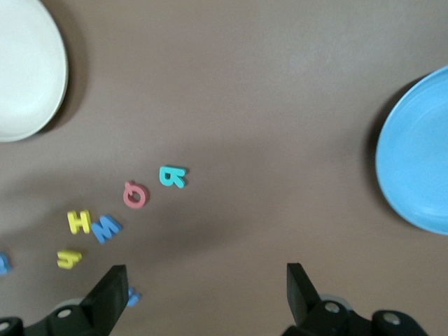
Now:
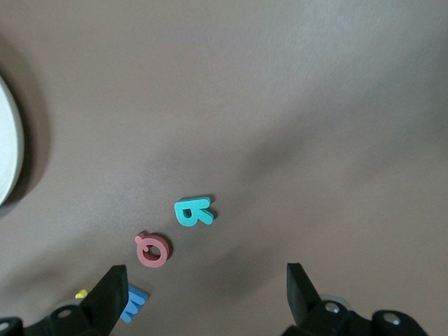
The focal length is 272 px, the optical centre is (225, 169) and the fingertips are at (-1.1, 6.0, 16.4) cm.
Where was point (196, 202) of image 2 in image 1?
[176, 170]
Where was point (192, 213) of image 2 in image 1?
[171, 177]
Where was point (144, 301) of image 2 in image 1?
[118, 230]
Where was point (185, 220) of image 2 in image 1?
[165, 180]
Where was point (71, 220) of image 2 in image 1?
[80, 157]
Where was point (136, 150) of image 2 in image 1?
[144, 122]
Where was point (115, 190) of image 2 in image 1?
[120, 145]
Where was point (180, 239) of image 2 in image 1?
[157, 193]
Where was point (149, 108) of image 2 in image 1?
[161, 97]
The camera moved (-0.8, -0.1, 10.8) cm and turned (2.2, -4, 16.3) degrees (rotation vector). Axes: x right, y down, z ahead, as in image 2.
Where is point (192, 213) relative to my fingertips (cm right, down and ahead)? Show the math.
In image 1: (171, 177)
Lens distortion: small
With the camera's turn undone = (171, 177) rotated by (-2.2, 4, -16.3) degrees = (196, 199)
Disparity in y = 199 - 213 = -14 px
Pixels from centre = 199 - 169 = 30 px
Depth = (focal length · move down - pixels from centre · move ahead) / disparity = (272 · (-0.1) - 30 · 10.8) / (-14) = (-27.2 - 324) / (-14) = -351.2 / (-14) = 25.1 cm
Right of the camera = (x - centre x) · depth / focal length = (192 - 225) · 25.1 / 272 = -3.0 cm
Down from the camera = (y - centre y) · depth / focal length = (213 - 169) · 25.1 / 272 = 4.1 cm
From the fingertips = (right, down, depth) - fingertips = (-3.0, 4.1, 25.1) - (-1.1, 6.0, 16.4) = (-1.9, -1.9, 8.7) cm
Is that point where the fingertips would close? no
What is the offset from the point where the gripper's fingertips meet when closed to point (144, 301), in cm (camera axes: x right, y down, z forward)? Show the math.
In image 1: (118, 230)
Lens distortion: small
With the camera's turn undone = (118, 230) rotated by (-2.2, 4, -16.3) degrees = (160, 264)
Disparity in y = 264 - 301 = -37 px
Pixels from centre = 264 - 169 = 95 px
Depth = (focal length · move down - pixels from centre · move ahead) / disparity = (272 · (-0.1) - 95 · 10.8) / (-37) = (-27.2 - 1026) / (-37) = -1053.2 / (-37) = 28.5 cm
Right of the camera ≈ -8.6 cm
Down from the camera ≈ 14.1 cm
From the fingertips = (right, down, depth) - fingertips = (-8.6, 14.1, 28.5) - (-1.1, 6.0, 16.4) = (-7.5, 8.1, 12.1) cm
Is that point where the fingertips would close? no
